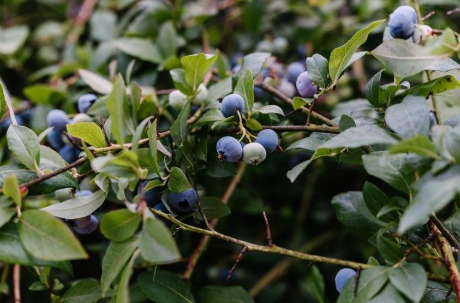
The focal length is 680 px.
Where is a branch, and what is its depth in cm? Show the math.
Pixel: (213, 224)
Edges: (184, 279), (244, 162)
Size in the image = sqrt((244 - 184)^2 + (279 - 162)^2) = 131 px
Real size: about 7.5 cm
Depth = focal length * real size / size in the image = 680 * 7.5 / 131 = 38.9 cm
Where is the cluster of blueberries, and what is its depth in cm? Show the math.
Pixel: (60, 127)
Edges: (57, 150), (83, 94)
Size in the image = sqrt((83 - 57)^2 + (150 - 94)^2) = 62 px
Real size: about 3.5 cm
Depth = focal length * real size / size in the image = 680 * 3.5 / 62 = 38.4 cm
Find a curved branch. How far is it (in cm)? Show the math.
Pixel: (290, 102)
Edges: (255, 83), (336, 125)
Size in the image = sqrt((336 - 255)^2 + (125 - 83)^2) = 91 px
Real size: about 5.0 cm
Depth = focal length * real size / size in the image = 680 * 5.0 / 91 = 37.4 cm
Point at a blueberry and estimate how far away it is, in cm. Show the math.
Pixel: (402, 22)
Edges: (396, 37), (408, 6)
Size in the image = sqrt((408 - 396)^2 + (37 - 6)^2) = 33 px
Real size: about 1.6 cm
Depth = focal length * real size / size in the image = 680 * 1.6 / 33 = 33.0 cm
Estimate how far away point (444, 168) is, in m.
0.272
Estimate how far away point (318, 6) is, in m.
0.515
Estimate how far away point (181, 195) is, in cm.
32.5
